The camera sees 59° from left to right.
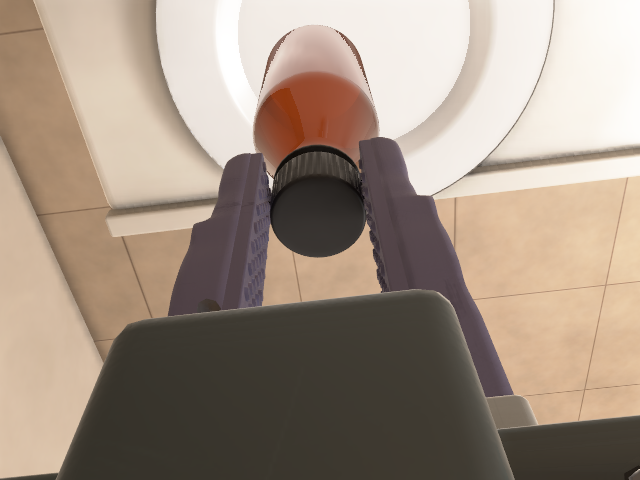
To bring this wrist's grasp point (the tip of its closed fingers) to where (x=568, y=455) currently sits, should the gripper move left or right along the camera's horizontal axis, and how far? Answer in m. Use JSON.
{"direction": "right", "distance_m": 0.028}

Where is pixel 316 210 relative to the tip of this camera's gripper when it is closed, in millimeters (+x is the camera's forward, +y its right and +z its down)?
(-8, 1, 12)

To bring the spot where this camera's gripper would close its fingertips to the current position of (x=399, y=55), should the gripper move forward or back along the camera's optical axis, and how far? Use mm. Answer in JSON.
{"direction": "forward", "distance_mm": 223}

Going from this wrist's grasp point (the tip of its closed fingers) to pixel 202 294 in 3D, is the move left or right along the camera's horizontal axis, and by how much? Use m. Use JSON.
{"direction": "left", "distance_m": 0.021}

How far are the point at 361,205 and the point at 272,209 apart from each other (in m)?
0.025

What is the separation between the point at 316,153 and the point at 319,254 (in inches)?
1.17

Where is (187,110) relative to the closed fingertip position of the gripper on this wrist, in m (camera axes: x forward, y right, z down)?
(0.227, -0.091, -0.070)

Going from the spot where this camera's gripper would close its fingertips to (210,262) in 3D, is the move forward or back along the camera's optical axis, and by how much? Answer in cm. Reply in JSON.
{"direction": "back", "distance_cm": 5.2}

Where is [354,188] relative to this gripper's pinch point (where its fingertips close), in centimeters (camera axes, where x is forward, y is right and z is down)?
(-1.1, 1.1, 0.6)

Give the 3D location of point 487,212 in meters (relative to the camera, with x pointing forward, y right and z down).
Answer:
(1.518, 0.451, -0.074)

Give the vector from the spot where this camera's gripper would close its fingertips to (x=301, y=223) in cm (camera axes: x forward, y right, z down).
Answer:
(-0.6, -0.4, 1.6)

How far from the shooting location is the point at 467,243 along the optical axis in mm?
1570

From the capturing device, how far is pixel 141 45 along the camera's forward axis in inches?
15.21

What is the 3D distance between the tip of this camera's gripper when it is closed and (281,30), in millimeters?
245

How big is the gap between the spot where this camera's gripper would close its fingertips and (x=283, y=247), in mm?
1395

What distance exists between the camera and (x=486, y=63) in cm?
38.6

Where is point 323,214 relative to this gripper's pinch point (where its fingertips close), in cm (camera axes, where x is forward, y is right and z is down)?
(-0.8, 0.3, 1.3)

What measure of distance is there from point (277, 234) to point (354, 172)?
29 millimetres

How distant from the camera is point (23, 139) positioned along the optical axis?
1.365 meters

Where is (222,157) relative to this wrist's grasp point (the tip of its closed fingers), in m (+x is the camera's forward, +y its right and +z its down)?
(0.247, -0.070, -0.040)
